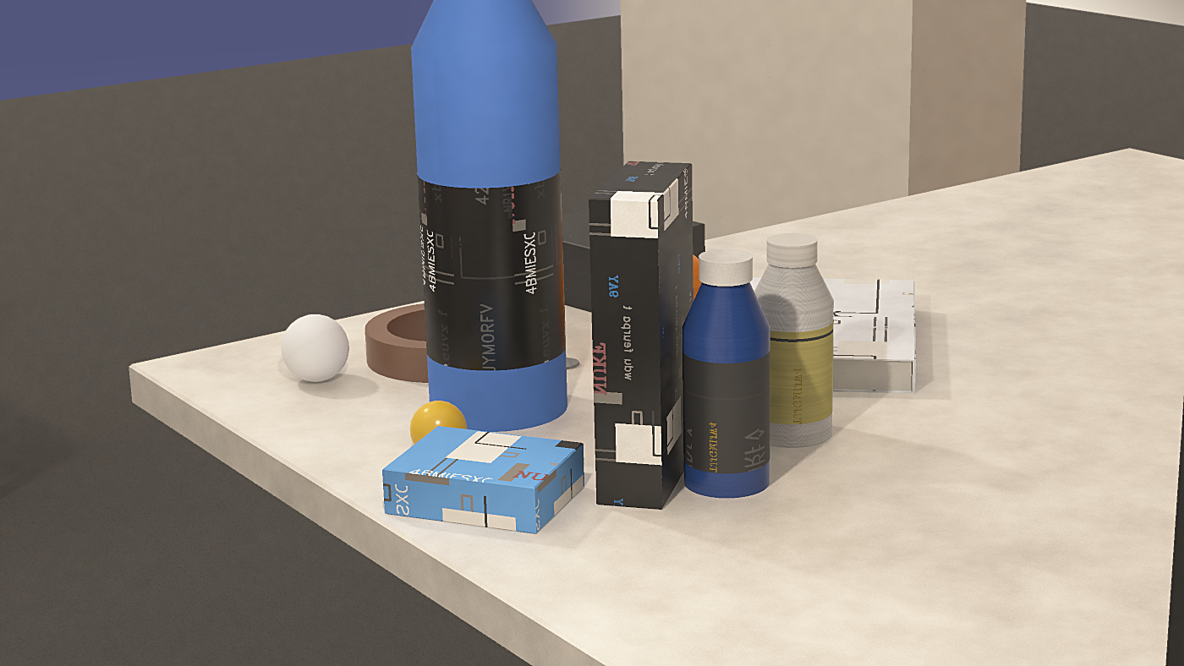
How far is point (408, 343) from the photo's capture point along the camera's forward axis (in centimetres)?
136.7

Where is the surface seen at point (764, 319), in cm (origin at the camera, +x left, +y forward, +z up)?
(-9.7, 114.9, 0.8)

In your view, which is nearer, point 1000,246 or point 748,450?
point 748,450

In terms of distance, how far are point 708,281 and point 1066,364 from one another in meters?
0.344

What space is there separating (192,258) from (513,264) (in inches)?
116.98

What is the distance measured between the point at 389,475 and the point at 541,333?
167 millimetres

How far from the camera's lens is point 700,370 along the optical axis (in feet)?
3.752

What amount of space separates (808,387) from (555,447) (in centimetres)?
16.3

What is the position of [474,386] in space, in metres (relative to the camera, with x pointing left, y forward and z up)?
(0.072, 1.265, -0.033)

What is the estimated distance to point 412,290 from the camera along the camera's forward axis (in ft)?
12.670

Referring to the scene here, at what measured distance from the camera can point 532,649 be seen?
1.029 m

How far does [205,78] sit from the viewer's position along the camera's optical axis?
5.977 metres

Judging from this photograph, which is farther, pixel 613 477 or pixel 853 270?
pixel 853 270

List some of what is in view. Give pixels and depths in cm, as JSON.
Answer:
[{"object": "ball", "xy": [315, 347], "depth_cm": 134.5}, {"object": "bottle", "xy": [798, 341], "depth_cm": 121.3}]

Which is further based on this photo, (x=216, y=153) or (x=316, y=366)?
(x=216, y=153)

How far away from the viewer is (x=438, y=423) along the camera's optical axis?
1.213 meters

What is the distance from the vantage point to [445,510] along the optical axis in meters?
1.136

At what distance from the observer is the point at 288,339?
1353 mm
